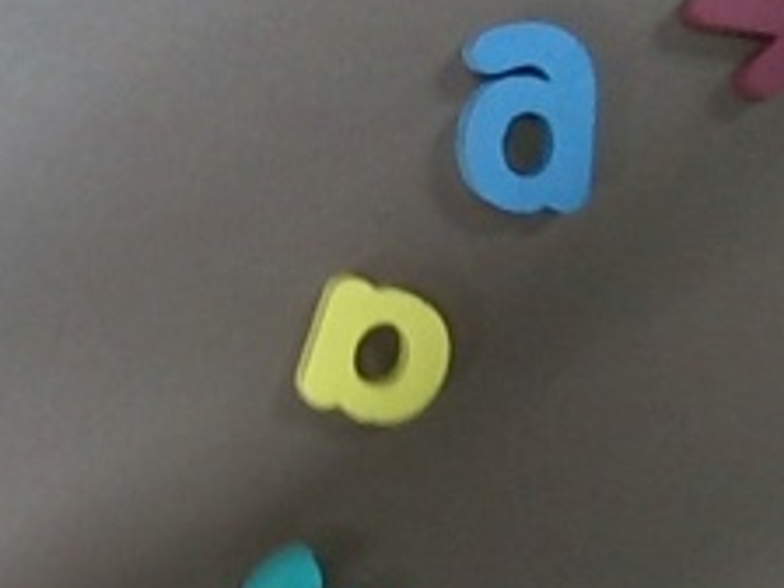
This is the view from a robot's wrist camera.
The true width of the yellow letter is 3 cm.
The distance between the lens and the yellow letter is 25 cm.
